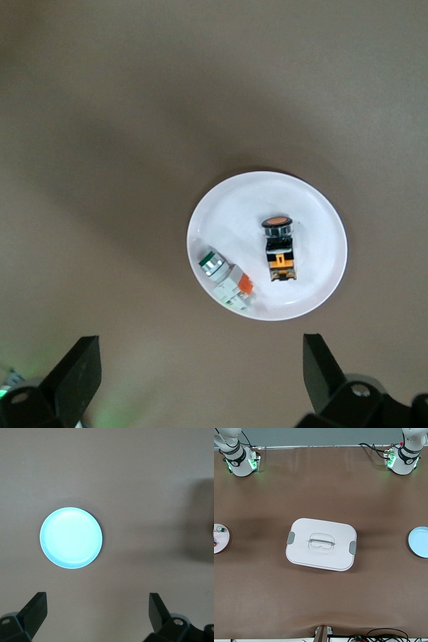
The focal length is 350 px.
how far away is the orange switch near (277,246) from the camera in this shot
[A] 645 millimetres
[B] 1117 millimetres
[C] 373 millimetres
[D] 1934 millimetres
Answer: C
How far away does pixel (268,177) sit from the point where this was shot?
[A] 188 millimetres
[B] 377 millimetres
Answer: B
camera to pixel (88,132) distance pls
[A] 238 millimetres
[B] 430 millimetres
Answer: B
